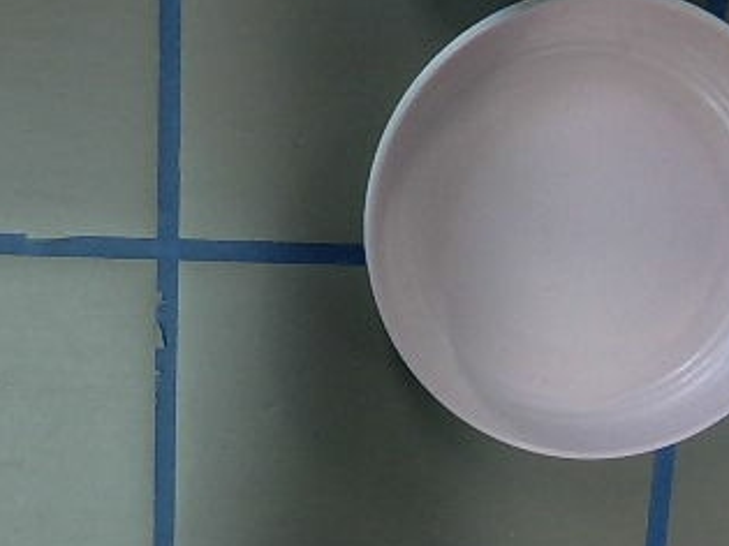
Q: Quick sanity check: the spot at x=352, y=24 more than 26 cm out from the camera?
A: yes
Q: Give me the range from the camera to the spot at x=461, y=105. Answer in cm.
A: About 47.4 cm.
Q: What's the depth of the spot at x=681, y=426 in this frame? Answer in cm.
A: Roughly 49.1 cm from the viewpoint.
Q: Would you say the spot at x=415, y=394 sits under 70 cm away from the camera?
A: yes
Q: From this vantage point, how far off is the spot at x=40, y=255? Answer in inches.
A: That's 18.9 in.
